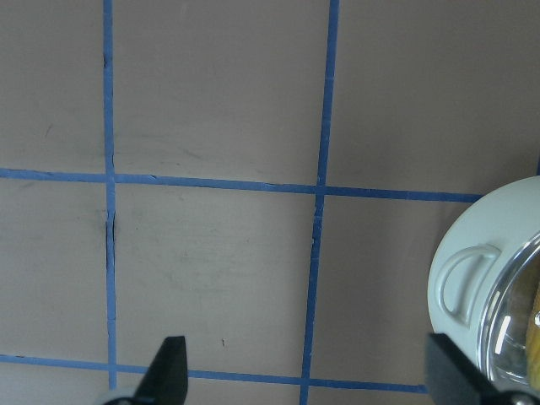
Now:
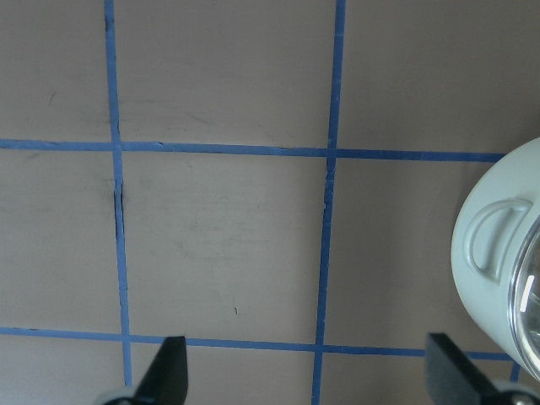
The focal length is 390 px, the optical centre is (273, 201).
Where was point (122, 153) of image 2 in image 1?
[115, 185]
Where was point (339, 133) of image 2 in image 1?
[328, 171]
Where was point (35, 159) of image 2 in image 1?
[29, 189]
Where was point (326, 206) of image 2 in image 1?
[314, 241]
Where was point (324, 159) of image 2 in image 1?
[313, 195]
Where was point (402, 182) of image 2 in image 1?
[388, 220]
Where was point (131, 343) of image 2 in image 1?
[117, 373]
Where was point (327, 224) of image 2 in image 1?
[315, 258]
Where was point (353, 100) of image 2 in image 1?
[341, 140]
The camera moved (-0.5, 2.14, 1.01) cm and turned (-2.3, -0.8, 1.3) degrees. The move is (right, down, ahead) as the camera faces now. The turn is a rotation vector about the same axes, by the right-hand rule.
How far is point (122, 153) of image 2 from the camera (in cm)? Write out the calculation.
Same point in image 1: (115, 185)
Lens distortion: small
Corrected for the turn = (115, 185) rotated by (2.3, 0.8, -1.3) degrees = (120, 173)
Shift in y = 173 − 153 = 20 px
Pixels from centre = 173 − 201 = -28 px
Depth = (focal length × move down − pixels from centre × move ahead) / shift = (390 × 2.14 − (-28) × 1.01) / 20 = (834.6 − (-28.28)) / 20 = 862.88 / 20 = 43.1 cm
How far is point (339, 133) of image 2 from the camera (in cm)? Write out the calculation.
Same point in image 1: (328, 171)
Lens distortion: small
Corrected for the turn = (328, 171) rotated by (2.3, 0.8, -1.3) degrees = (333, 154)
Shift in y = 154 − 133 = 21 px
Pixels from centre = 154 − 201 = -47 px
Depth = (focal length × move down − pixels from centre × move ahead) / shift = (390 × 2.14 − (-47) × 1.01) / 21 = (834.6 − (-47.47)) / 21 = 882.07 / 21 = 42.0 cm
